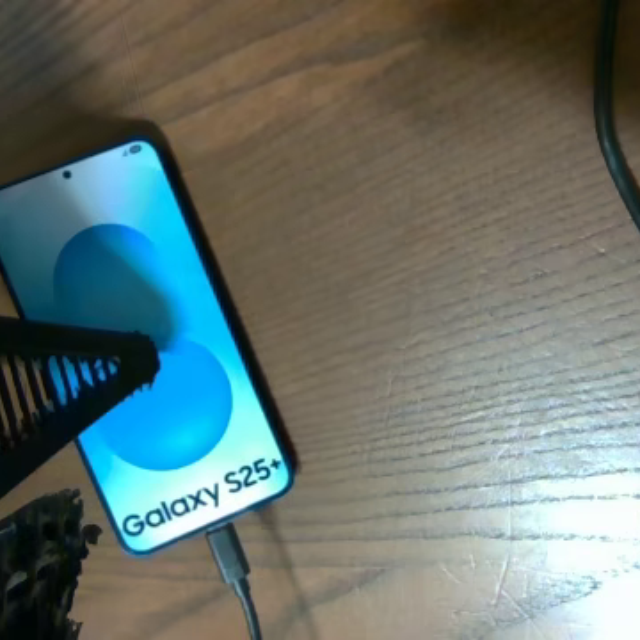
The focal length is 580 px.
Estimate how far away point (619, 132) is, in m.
0.17
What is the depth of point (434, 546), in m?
0.23
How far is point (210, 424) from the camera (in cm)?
23.9
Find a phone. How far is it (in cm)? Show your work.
Position in the image: (89, 224)
Opposite edges: (66, 166), (217, 523)
Size in the image = √((217 − 66)² + (523 − 166)²) = 388 px
True size ≈ 16.1 cm
Depth = focal length × true size ÷ size in the image = 580 × 16.1 ÷ 388 = 24.1 cm
